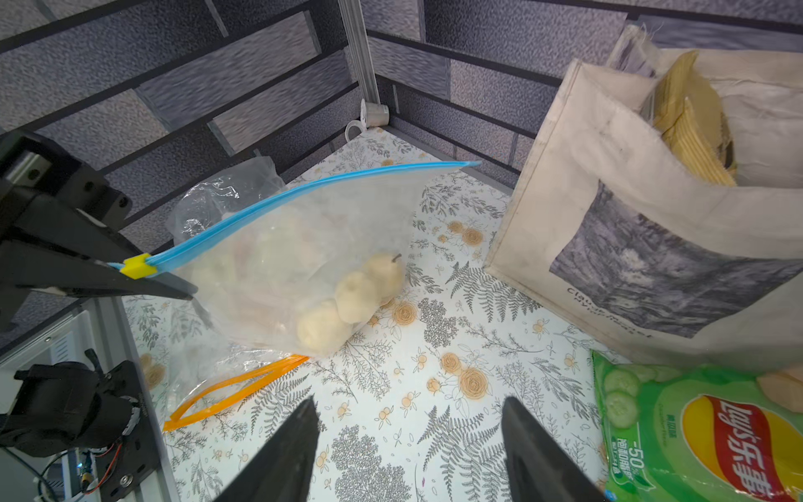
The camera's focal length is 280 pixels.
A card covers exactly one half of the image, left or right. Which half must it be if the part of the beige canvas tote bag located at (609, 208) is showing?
left
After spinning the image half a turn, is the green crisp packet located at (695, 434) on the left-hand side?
yes
